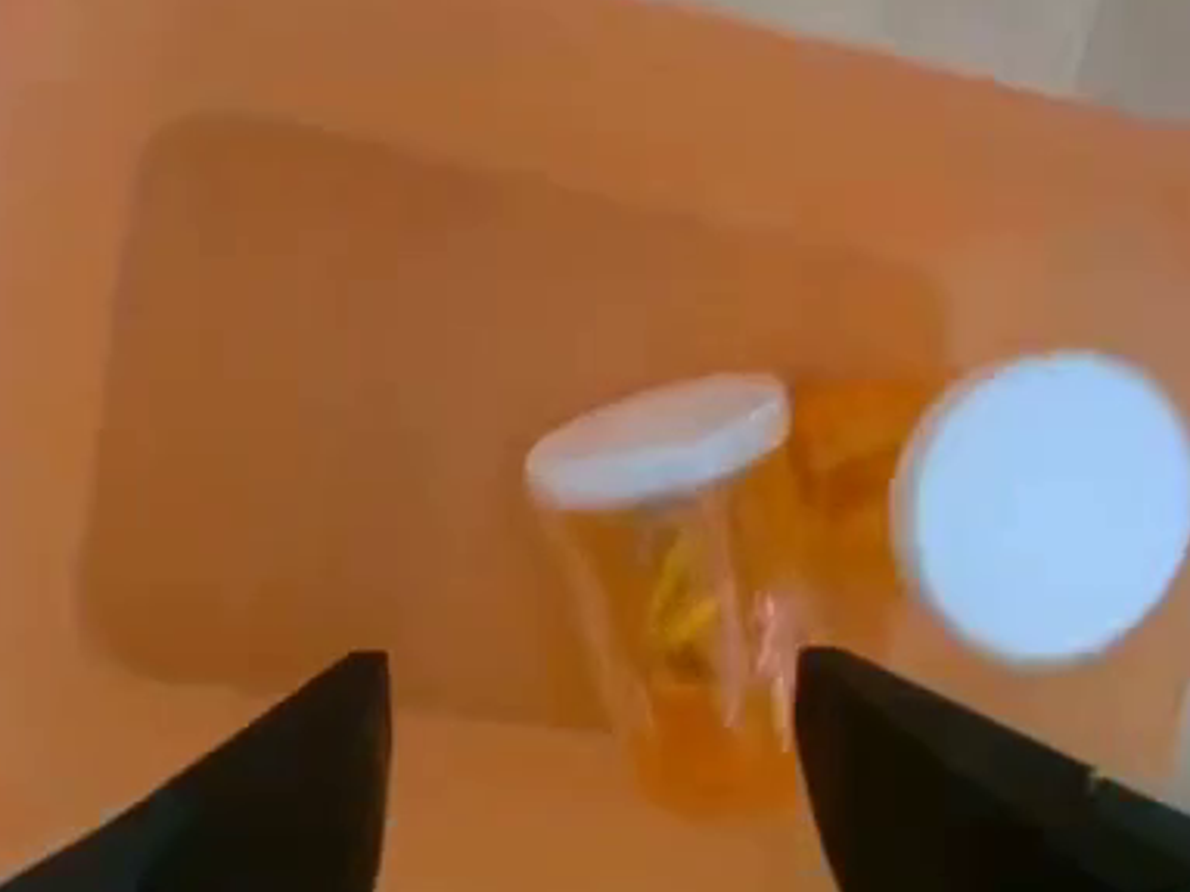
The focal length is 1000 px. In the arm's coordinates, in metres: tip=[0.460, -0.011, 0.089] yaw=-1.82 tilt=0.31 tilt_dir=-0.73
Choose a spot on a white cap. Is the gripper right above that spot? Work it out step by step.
White cap: pixel (1045, 477)
Where the gripper would land: (485, 596)
Offset right in the image ~ 0.064 m
Offset up in the image ~ 0.025 m
Image right, in the arm's axes = (cos(yaw), sin(yaw)) = (cos(-1.82), sin(-1.82)) = (-0.247, -0.969)
Image up, in the arm's axes = (-sin(yaw), cos(yaw)) = (0.969, -0.247)
Move = offset right * image right + offset up * image up = 0.064 * (-0.247, -0.969) + 0.025 * (0.969, -0.247) = (0.008, -0.068) m
Target = tip + move = (0.460, -0.011) + (0.008, -0.068) = (0.468, -0.079) m
Distance to move = sqrt(0.008**2 + (-0.068)**2) = 0.068 m
Lined up (within 0.02 m)? 0.068 >= 0.02, so no
